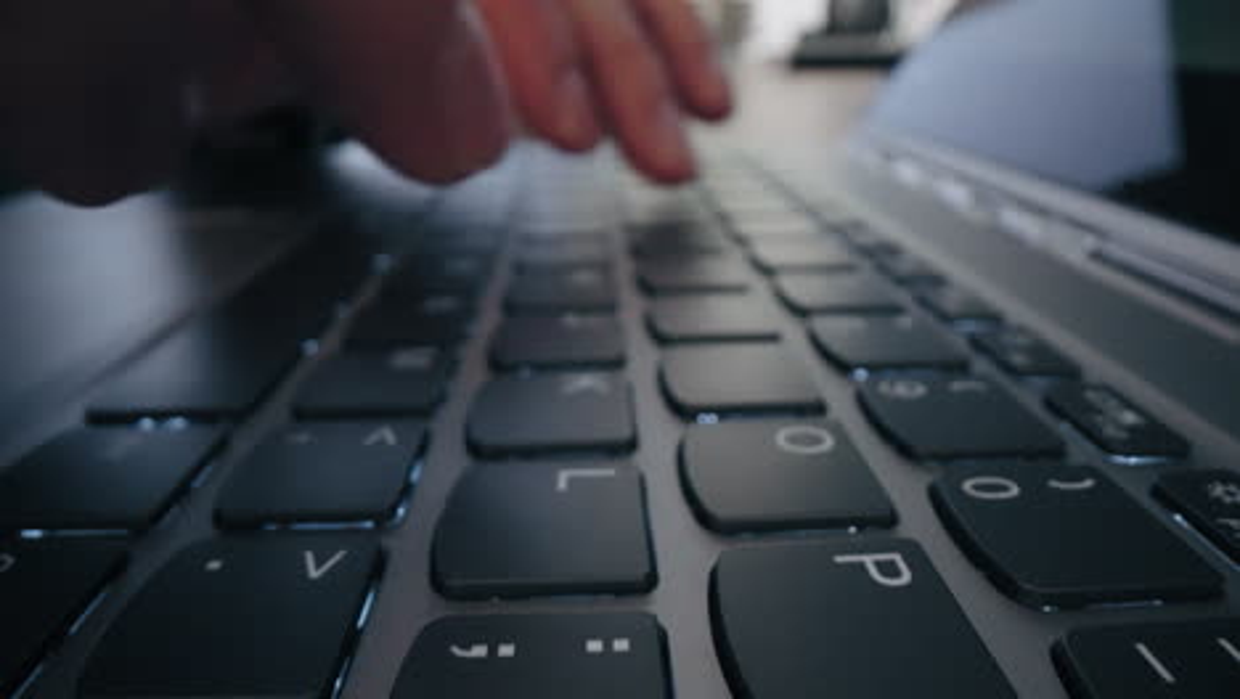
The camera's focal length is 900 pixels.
**How far back from the lens is the spot at pixel [237, 520]?**
about 5.6 cm

**From this vantage point, how far off is the spot at pixel [581, 597]?**
about 5.1 cm

**Depth of the black keyboard key seen at [1066, 536] from the viewer?**
about 5.4 cm

**Report the depth value at the spot at pixel [912, 456].**
about 6.3 cm

